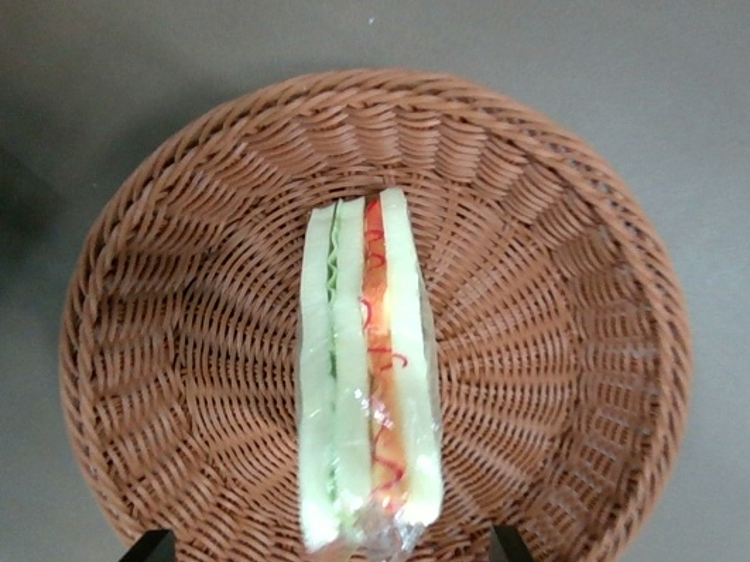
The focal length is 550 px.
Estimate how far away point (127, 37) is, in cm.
26.6
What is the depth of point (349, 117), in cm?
23.8
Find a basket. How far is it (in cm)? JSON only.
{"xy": [561, 325], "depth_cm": 29.2}
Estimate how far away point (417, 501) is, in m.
0.189
